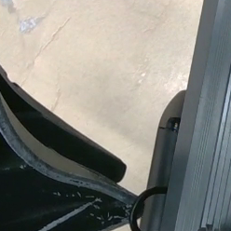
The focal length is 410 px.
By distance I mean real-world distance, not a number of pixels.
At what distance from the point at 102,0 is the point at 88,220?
188mm

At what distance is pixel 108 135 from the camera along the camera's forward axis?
0.307 metres

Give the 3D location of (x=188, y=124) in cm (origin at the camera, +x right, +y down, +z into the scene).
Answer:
(2.9, 0.4, 16.2)

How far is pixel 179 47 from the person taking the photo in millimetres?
280

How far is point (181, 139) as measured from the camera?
165 mm

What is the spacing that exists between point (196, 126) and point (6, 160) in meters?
0.070

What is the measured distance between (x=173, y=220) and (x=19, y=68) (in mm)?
243

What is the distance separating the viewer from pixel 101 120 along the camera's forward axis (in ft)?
1.024

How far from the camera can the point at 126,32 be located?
1.009 feet

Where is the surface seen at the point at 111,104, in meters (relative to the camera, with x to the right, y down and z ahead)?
(-0.002, -0.008, 0.308)

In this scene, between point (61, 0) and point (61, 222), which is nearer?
point (61, 222)

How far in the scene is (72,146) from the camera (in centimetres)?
21.1

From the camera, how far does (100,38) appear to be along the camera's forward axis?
0.321 meters

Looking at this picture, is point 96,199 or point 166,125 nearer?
point 96,199

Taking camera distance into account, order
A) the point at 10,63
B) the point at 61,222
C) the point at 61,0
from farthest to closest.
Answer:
the point at 10,63, the point at 61,0, the point at 61,222

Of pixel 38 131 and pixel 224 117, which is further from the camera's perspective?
pixel 38 131

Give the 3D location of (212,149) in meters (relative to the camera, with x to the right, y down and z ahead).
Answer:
(0.037, 0.013, 0.152)

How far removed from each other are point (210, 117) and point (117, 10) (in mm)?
182

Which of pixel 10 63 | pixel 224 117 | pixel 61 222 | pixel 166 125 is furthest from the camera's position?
pixel 10 63

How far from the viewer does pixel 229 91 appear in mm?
150

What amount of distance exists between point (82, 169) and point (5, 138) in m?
0.046

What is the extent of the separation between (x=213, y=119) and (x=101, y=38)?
0.183m

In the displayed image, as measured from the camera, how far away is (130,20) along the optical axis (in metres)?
0.307
